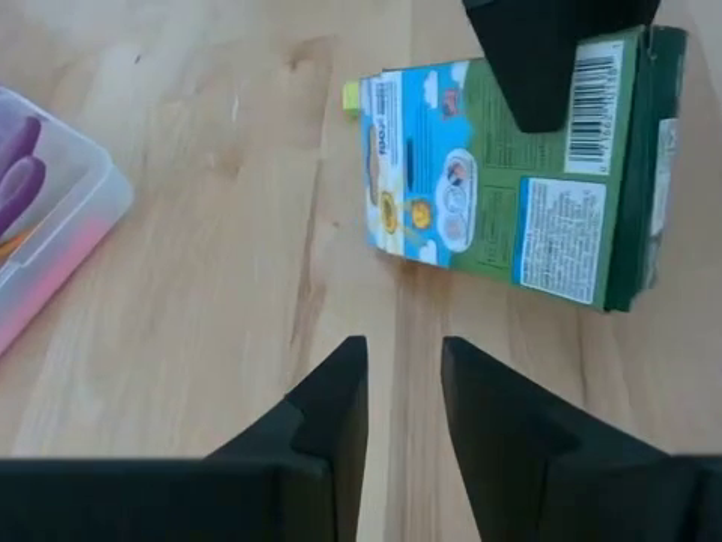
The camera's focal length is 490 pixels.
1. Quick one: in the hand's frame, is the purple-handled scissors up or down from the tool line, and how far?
0.5 in up.
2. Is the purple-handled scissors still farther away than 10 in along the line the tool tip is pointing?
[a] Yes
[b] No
[b] No
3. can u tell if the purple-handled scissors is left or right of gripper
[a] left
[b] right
[a] left
